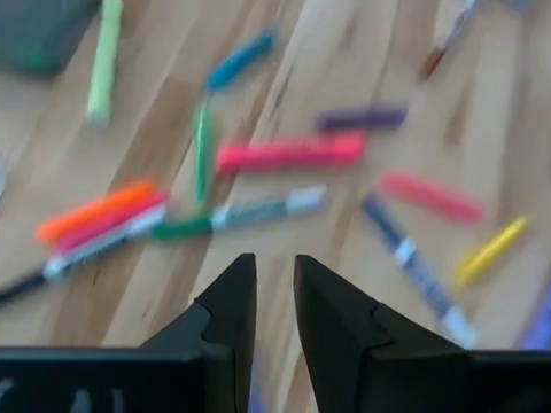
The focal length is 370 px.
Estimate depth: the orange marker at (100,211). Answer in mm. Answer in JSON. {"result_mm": 260}
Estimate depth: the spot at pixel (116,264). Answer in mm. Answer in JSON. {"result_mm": 259}
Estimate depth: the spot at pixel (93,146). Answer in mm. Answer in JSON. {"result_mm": 282}
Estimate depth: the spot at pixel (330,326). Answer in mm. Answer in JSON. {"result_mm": 76}
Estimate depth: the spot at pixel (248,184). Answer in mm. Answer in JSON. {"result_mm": 299}
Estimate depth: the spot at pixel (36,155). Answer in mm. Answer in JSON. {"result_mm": 270}
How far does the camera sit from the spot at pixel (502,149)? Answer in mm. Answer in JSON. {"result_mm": 360}
